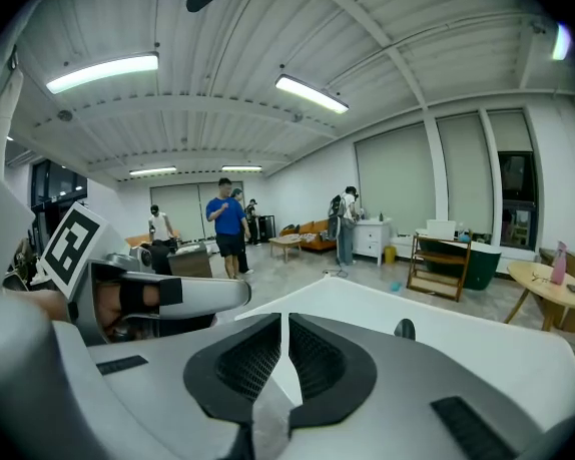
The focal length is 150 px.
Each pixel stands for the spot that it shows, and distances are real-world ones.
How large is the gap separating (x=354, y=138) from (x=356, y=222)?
6.406 ft

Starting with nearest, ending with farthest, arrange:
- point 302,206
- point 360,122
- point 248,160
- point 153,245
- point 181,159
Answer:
1. point 153,245
2. point 360,122
3. point 181,159
4. point 248,160
5. point 302,206

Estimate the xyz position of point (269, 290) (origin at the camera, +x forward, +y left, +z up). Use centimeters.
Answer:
(202.7, 24.8, -84.6)

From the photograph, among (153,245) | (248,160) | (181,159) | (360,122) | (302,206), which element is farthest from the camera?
(302,206)

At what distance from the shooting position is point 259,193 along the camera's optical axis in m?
5.589

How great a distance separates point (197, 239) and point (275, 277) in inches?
145.84

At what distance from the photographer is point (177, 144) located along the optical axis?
2608 mm

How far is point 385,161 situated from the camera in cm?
255.2

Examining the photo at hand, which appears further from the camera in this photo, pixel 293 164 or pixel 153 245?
pixel 293 164

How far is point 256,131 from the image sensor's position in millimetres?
2844

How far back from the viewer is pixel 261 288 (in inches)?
82.70

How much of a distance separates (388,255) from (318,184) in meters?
2.474

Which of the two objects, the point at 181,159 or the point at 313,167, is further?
the point at 313,167

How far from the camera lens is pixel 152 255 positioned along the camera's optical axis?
73.08 inches

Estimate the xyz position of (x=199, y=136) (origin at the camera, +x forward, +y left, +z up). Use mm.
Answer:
(2572, 1764, 1907)

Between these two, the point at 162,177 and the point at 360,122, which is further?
the point at 162,177

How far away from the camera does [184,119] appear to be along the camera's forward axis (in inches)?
76.06

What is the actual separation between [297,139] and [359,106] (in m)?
1.640

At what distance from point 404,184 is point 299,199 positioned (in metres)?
2.877

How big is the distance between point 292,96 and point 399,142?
81.44 inches

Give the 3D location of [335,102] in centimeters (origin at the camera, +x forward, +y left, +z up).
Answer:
(165.9, -63.1, 171.0)

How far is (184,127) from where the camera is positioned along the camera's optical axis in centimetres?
213.5

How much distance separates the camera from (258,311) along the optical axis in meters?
0.725
